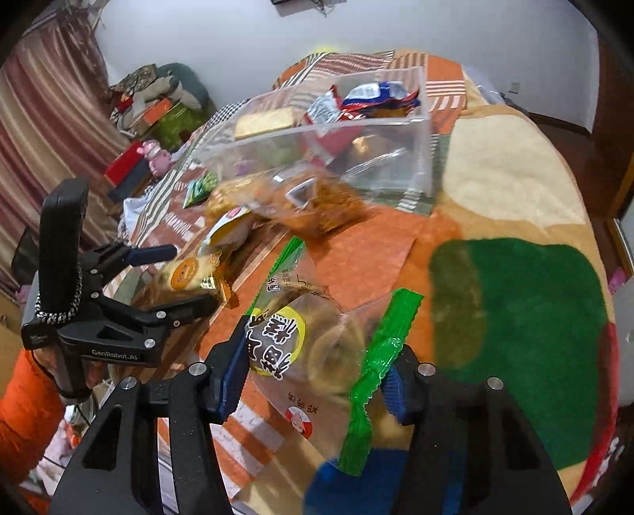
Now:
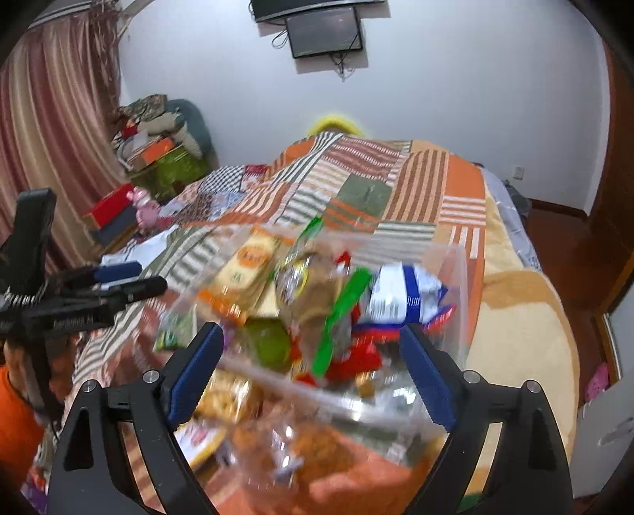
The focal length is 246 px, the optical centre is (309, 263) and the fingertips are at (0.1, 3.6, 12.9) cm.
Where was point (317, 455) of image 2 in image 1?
[330, 196]
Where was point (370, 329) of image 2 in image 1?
[351, 103]
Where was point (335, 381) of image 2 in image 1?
[337, 155]
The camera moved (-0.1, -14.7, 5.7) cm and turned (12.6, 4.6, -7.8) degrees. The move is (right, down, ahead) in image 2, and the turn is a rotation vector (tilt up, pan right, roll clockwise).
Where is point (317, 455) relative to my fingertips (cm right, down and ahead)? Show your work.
Match in image 1: (330, 196)
Lens distortion: too large to triangulate
Estimated depth ~ 12.9 cm
Right of the camera ~ 0.5 cm
Down from the camera ~ 13.1 cm
From the fingertips = (right, down, depth) - fingertips = (0.5, 13.1, 12.9) - (0.1, 3.6, 12.9) = (0.4, 9.5, 0.0) cm
Between the fingers? no
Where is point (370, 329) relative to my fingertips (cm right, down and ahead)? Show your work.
Match in image 1: (351, 103)
Lens distortion: too large to triangulate
Estimated depth ~ 17.0 cm
Right of the camera ~ 4.4 cm
Down from the camera ~ 4.8 cm
From the fingertips = (right, down, depth) - fingertips = (4.4, 4.8, 17.0) - (0.1, 3.6, 12.9) = (4.3, 1.2, 4.1) cm
Between the fingers? no
